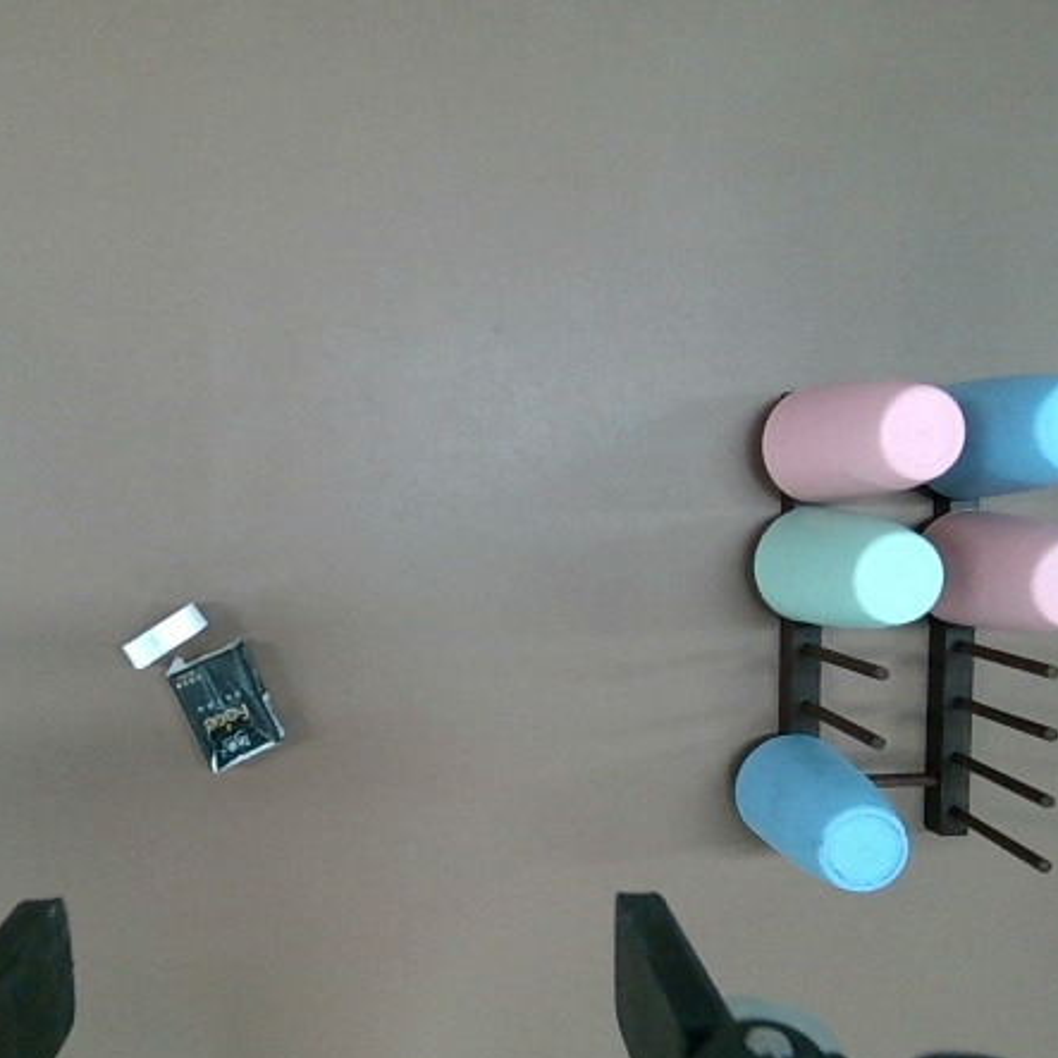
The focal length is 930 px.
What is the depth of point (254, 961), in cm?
65.2
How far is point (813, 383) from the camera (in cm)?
62.1
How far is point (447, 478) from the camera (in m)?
0.623
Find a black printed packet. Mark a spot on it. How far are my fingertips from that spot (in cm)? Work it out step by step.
Where the fingertips would meet: at (343, 913), depth ≈ 16.4 cm
Black printed packet: at (220, 693), depth ≈ 60.6 cm
Forward = object depth − fingertip depth = 60.6 − 16.4 = 44.2 cm
Right of the fingertips ≈ -10.9 cm
Down from the fingertips ≈ 1.7 cm
Straight-line distance = √(forward² + right² + down²) = √(44.2² + (-10.9)² + 1.7²) = 45.6 cm
